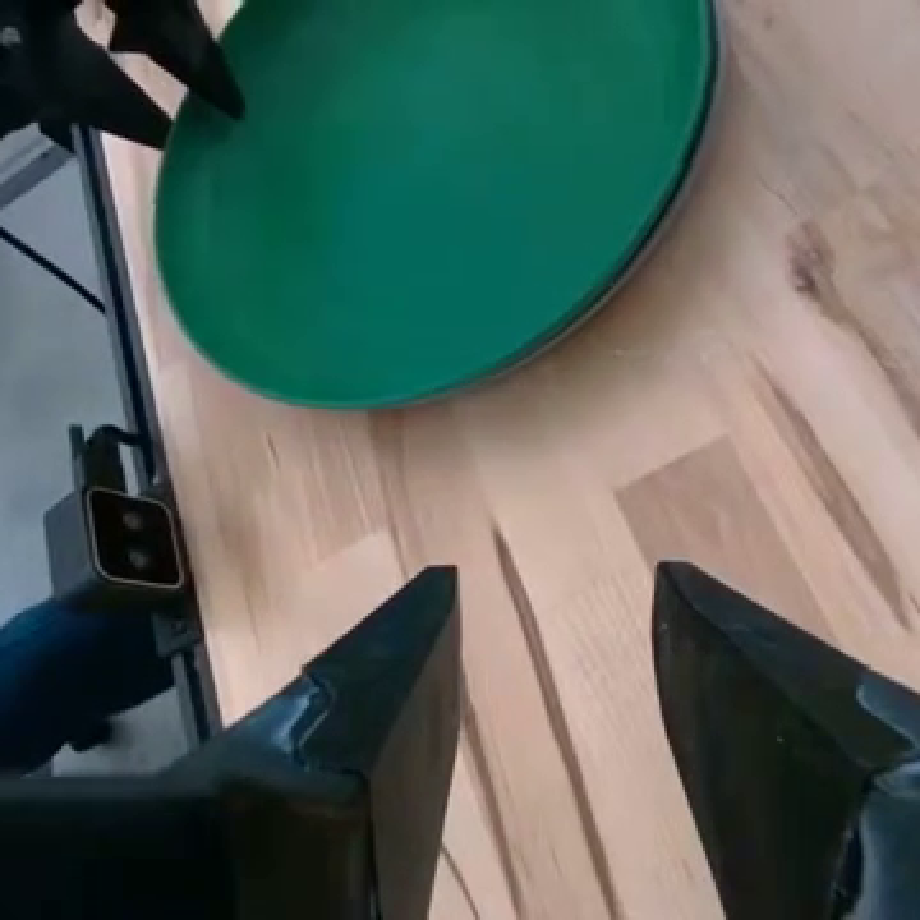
What is the full left/right, up/down, forward/back move of the jaws toward the plate at (440, 177), in centimetres? Count right and down and forward as positive. -> -3, -4, 28
